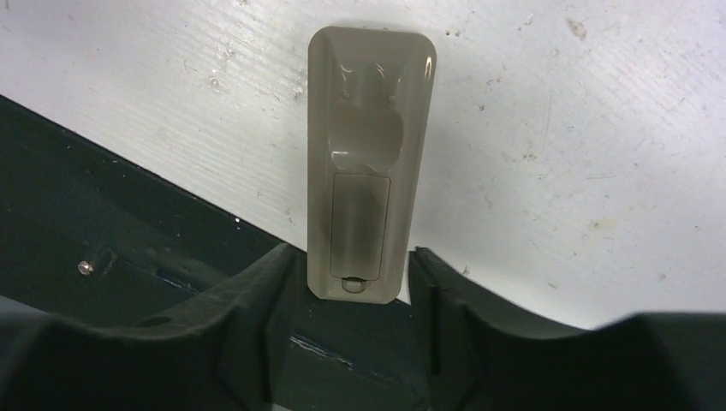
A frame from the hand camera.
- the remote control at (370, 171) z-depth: 15.6 cm
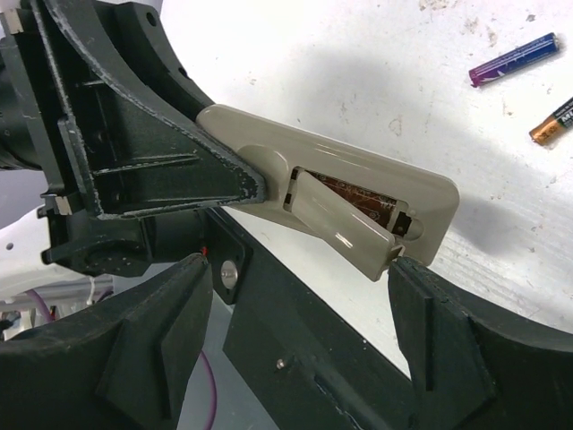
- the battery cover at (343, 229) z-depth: 16.9 cm
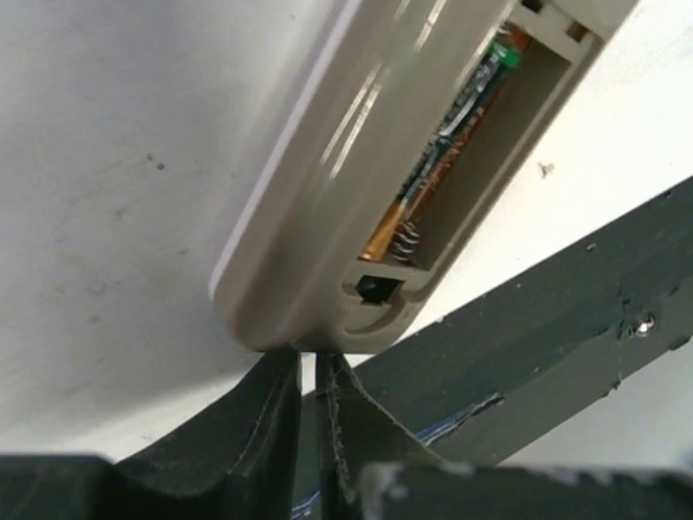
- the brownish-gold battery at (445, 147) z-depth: 10.5 cm
